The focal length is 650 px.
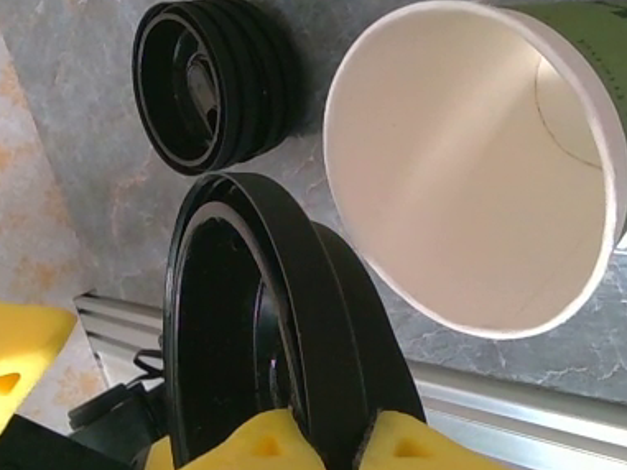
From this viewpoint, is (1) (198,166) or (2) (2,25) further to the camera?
(2) (2,25)

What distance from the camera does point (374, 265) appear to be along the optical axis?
0.193 m

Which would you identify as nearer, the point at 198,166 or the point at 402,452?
the point at 402,452

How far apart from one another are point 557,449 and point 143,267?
1.313 feet

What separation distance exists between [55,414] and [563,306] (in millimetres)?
740

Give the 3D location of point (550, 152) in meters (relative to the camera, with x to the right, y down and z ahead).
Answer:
(0.092, -0.032, 0.244)

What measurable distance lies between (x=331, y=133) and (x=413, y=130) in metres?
0.030

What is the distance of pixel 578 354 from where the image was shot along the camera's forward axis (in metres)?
0.285

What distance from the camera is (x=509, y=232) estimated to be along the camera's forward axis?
20.3 cm

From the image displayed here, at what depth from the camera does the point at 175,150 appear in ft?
1.180

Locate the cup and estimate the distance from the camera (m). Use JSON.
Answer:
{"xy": [509, 147], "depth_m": 0.236}

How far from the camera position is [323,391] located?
8.4cm

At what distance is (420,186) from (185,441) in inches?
4.06

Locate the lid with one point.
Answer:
(262, 311)

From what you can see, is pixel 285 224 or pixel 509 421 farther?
pixel 509 421

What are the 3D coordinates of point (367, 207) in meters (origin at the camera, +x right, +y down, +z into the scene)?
(0.017, -0.008, 0.195)

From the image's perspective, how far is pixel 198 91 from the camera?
13.73 inches

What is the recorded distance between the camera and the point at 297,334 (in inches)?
3.43

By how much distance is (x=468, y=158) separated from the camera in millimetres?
220
